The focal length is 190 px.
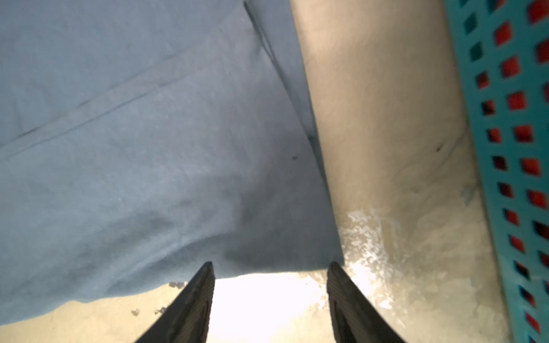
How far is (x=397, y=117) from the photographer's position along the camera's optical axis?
10.1 centimetres

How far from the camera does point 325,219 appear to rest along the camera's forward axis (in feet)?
0.359

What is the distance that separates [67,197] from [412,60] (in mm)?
219

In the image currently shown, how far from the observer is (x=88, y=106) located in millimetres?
121

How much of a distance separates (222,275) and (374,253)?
91mm

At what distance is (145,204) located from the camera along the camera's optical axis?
11.9cm

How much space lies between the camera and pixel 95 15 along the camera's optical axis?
0.387 ft

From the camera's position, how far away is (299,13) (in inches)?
4.10

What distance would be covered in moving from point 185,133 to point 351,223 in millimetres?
108

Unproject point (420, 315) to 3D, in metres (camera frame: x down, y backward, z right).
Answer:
(0.075, -0.105, 0.082)

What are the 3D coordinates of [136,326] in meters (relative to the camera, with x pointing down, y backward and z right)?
(0.100, -0.131, -0.092)

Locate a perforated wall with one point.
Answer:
(507, 149)

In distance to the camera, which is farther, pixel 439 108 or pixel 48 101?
pixel 48 101

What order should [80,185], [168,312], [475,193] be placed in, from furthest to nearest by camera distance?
[80,185] → [475,193] → [168,312]

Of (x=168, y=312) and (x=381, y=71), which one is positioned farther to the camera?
(x=381, y=71)

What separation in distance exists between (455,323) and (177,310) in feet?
0.460

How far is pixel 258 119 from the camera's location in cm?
11.0

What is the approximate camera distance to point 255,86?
0.355 feet
